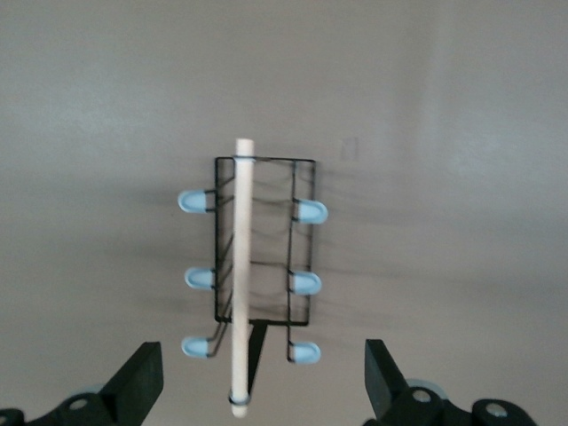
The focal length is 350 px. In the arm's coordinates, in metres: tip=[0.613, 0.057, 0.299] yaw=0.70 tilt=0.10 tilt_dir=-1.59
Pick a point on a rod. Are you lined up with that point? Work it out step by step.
Rod: at (245, 145)
Spot straight below the gripper: (293, 227)
Error right in the image ≈ -0.030 m
Error up in the image ≈ 0.100 m
Image right, in the arm's axes = (cos(yaw), sin(yaw)) = (cos(0.70), sin(0.70)) = (0.765, 0.644)
Image up, in the arm's axes = (-sin(yaw), cos(yaw)) = (-0.644, 0.765)
Move = error right × image right + error up × image up = -0.030 × (0.765, 0.644) + 0.100 × (-0.644, 0.765) = (-0.087, 0.057) m
Goal = tip + move = (0.613, 0.057) + (-0.087, 0.057) = (0.526, 0.114) m
Length of the move = √((-0.087)² + 0.057²) = 0.104 m
Lined up (within 0.02 m)? 0.104 ≥ 0.02, so no
